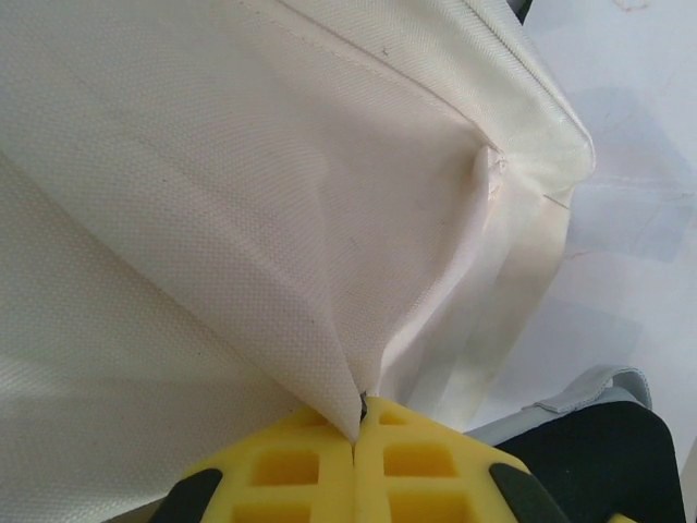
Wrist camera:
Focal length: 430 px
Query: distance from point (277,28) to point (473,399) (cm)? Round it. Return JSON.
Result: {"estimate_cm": 25}
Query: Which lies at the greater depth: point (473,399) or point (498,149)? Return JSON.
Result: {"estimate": "point (473,399)"}
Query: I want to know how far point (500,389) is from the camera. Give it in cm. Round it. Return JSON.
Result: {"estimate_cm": 30}
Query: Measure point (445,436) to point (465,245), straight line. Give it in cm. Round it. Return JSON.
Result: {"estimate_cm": 15}
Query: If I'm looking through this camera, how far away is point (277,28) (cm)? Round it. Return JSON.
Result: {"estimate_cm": 15}
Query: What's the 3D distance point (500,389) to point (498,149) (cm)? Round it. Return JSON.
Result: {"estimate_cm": 17}
